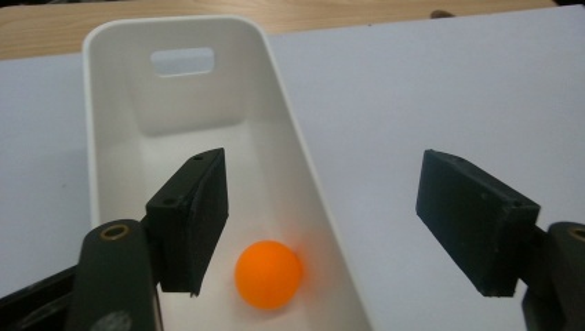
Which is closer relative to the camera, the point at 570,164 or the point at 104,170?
the point at 104,170

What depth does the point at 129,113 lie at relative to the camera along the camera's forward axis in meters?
0.213

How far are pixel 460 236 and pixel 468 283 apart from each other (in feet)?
0.606

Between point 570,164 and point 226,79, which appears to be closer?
point 226,79

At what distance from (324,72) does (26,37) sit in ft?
0.979

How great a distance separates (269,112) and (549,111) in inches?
13.65

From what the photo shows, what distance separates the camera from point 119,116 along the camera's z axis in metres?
0.195

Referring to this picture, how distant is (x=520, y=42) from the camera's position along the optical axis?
0.399 metres

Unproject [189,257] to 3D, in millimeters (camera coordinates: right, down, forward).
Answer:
(-25, 22, 72)

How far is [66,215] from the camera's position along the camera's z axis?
0.682 ft

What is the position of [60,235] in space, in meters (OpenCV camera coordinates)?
(-0.158, 0.047, 0.202)

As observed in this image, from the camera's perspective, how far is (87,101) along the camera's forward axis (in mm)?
140

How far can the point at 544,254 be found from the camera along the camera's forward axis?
6.5cm

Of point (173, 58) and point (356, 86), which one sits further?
point (356, 86)

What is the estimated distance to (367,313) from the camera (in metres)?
0.116

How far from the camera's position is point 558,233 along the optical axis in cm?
6.5

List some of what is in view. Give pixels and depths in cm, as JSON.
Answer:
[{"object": "ball", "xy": [268, 273], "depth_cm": 18.2}, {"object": "bin", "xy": [117, 90], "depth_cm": 19.1}]

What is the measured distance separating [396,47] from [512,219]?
0.331m
